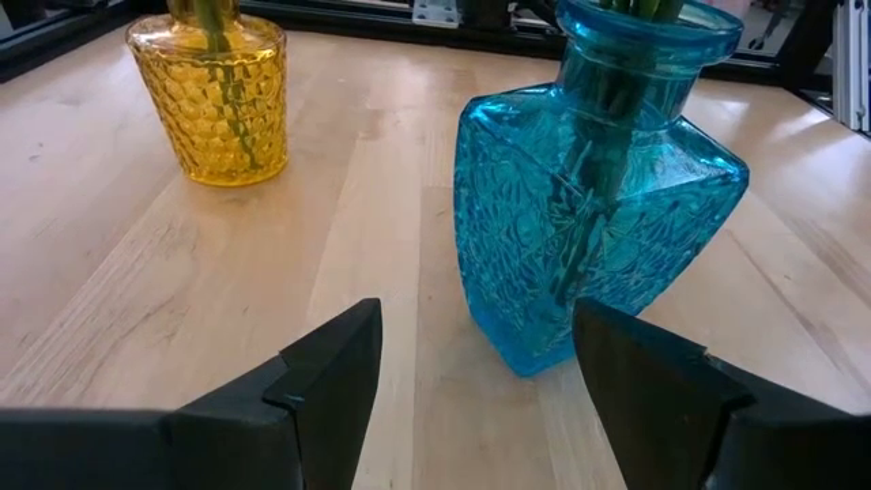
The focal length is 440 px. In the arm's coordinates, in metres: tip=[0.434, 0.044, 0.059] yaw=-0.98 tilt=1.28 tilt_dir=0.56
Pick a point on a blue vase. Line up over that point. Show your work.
Blue vase: pixel (585, 204)
Where the gripper would land: (450, 458)
Error right in the image ≈ 0.023 m
Error up in the image ≈ 0.015 m
Image right, in the arm's axes = (cos(yaw), sin(yaw)) = (cos(-0.98), sin(-0.98)) = (0.557, -0.830)
Image up, in the arm's axes = (-sin(yaw), cos(yaw)) = (0.830, 0.557)
Move = error right × image right + error up × image up = 0.023 × (0.557, -0.830) + 0.015 × (0.830, 0.557) = (0.025, -0.011) m
Goal = tip + move = (0.434, 0.044) + (0.025, -0.011) = (0.459, 0.033) m
Distance to move = √(0.025² + (-0.011)²) = 0.027 m
Lined up already (within 0.02 m)? 0.027 ≥ 0.02, so no
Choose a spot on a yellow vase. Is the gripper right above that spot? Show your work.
Yellow vase: pixel (211, 94)
Where the gripper would land: (450, 458)
Error right in the image ≈ -0.124 m
Error up in the image ≈ 0.145 m
Image right, in the arm's axes = (cos(yaw), sin(yaw)) = (cos(-0.98), sin(-0.98)) = (0.557, -0.830)
Image up, in the arm's axes = (-sin(yaw), cos(yaw)) = (0.830, 0.557)
Move = error right × image right + error up × image up = -0.124 × (0.557, -0.830) + 0.145 × (0.830, 0.557) = (0.051, 0.184) m
Goal = tip + move = (0.434, 0.044) + (0.051, 0.184) = (0.485, 0.228) m
Distance to move = √(0.051² + 0.184²) = 0.191 m
Lined up (within 0.02 m)? 0.191 ≥ 0.02, so no
